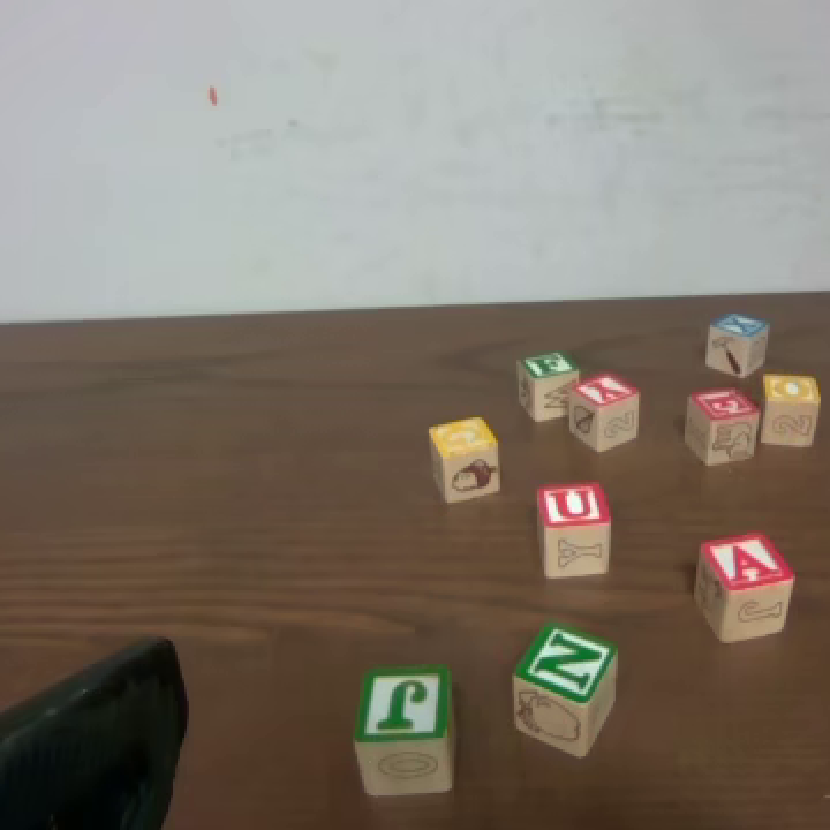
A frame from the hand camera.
(1) In which horizontal direction must the block at 563,688 be translated to be centred in the frame?
Solution: left
(2) Given a 9 centimeters finger opening, is the block at 563,688 narrow enough? True or false?
Solution: True
